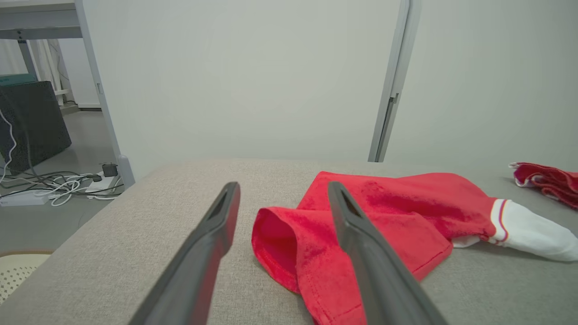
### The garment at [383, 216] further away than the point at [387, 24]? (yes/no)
No

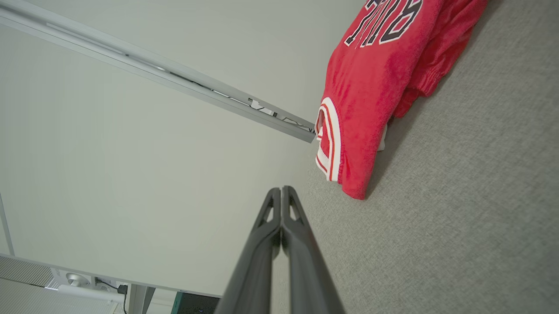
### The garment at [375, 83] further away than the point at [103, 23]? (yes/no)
No

